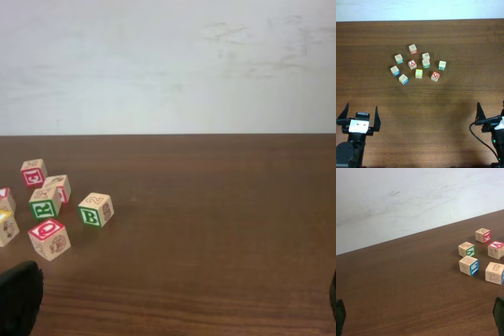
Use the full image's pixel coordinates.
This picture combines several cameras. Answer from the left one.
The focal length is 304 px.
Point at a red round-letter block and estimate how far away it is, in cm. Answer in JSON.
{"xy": [50, 239], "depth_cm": 32.8}
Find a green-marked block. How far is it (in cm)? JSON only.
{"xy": [93, 214], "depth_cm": 37.3}
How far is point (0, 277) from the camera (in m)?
0.078
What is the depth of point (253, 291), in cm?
28.8
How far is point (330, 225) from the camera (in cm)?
36.3
